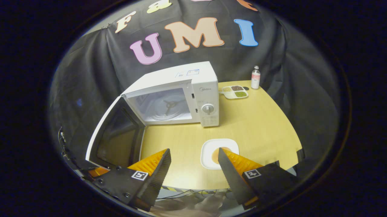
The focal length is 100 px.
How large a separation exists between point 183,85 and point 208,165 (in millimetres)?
349

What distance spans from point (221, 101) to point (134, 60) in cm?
76.9

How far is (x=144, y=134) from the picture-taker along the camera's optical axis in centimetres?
49.3

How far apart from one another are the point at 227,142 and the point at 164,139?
30.2 centimetres

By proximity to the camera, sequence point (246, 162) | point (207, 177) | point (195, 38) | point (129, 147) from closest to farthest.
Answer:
point (246, 162)
point (207, 177)
point (129, 147)
point (195, 38)

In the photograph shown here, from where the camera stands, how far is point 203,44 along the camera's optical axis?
50.4 centimetres

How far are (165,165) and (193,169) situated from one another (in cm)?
26.1

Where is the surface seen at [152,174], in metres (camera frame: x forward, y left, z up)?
(0.071, 0.042, -0.075)

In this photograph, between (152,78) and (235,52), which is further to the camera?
(235,52)

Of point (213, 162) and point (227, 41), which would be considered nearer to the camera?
point (213, 162)

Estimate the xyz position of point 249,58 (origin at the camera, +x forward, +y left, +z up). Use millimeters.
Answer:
(537, -423, 455)

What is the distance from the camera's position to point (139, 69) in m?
0.649

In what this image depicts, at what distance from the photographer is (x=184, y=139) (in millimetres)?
425

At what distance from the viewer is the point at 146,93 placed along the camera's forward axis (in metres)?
0.357

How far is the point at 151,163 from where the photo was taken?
95 mm

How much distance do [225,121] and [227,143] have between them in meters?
0.135

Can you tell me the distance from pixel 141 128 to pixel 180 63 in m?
0.569

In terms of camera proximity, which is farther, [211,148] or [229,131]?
[229,131]

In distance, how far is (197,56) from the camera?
58.5 centimetres

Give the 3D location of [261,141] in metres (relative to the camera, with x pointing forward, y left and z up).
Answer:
(0.314, -0.287, -0.147)

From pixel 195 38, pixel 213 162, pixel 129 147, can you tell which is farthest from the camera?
pixel 195 38

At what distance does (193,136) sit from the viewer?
428 mm

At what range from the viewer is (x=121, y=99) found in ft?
1.157
